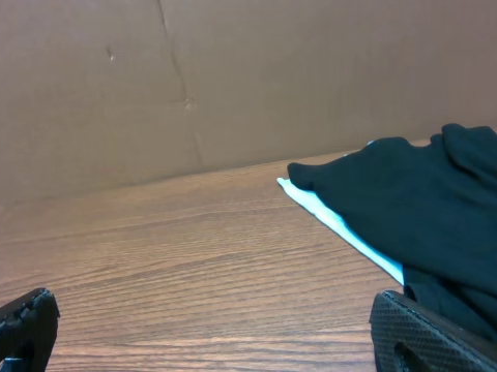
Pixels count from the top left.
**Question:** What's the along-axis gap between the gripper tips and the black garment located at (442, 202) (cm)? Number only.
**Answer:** 28.6

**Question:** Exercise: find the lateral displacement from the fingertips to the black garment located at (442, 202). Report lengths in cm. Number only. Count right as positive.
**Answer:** +27.4

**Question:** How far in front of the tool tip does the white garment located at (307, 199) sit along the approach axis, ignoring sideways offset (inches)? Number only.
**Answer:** 14.1

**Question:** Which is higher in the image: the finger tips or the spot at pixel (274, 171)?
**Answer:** the spot at pixel (274, 171)

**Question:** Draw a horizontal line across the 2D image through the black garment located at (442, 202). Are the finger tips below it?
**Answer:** yes

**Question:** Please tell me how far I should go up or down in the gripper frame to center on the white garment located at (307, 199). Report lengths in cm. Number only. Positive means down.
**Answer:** +14.8

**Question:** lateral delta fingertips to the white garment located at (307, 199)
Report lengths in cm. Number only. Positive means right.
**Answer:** +13.1

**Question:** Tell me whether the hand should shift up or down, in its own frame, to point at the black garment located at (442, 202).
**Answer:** down

